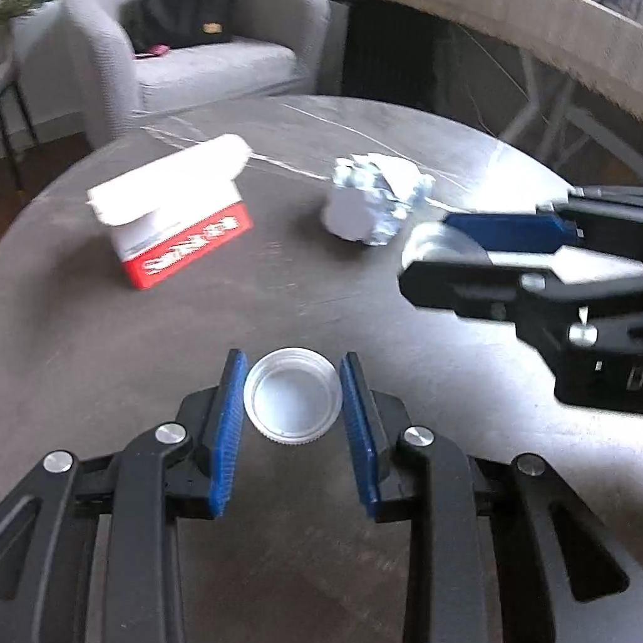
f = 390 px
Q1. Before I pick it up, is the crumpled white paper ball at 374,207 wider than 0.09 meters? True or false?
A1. false

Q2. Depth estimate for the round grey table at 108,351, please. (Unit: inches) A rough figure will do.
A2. It's roughly 6 inches from the lens.

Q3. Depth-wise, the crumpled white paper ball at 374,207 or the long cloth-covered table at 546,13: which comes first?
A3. It looks like the crumpled white paper ball is nearer.

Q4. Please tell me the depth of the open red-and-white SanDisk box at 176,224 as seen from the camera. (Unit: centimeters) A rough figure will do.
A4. Approximately 20 centimeters.

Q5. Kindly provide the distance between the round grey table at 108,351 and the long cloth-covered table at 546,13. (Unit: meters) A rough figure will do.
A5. That's roughly 0.96 meters.

